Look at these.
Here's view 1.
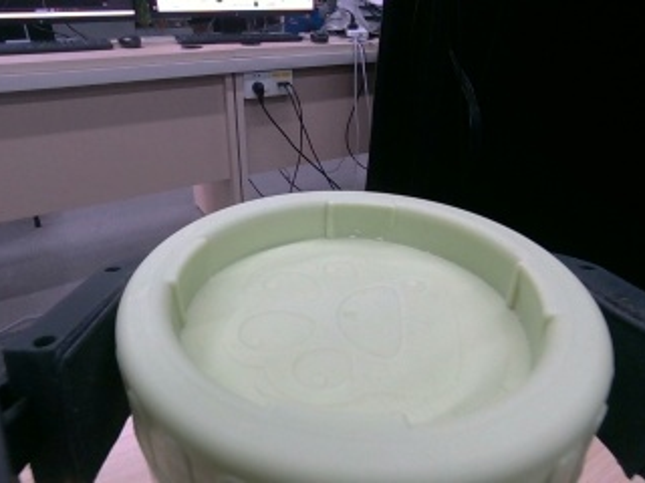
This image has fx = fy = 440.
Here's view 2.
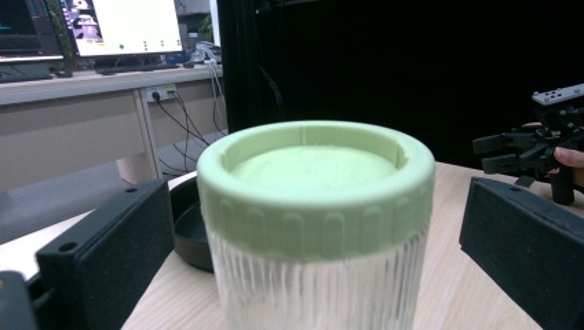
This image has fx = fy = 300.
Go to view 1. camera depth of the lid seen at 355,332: 8 cm
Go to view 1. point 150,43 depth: 142 cm
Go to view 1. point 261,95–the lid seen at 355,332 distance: 146 cm
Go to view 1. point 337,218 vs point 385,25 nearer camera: point 337,218
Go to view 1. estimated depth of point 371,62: 157 cm
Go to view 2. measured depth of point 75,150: 144 cm
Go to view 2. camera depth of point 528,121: 86 cm
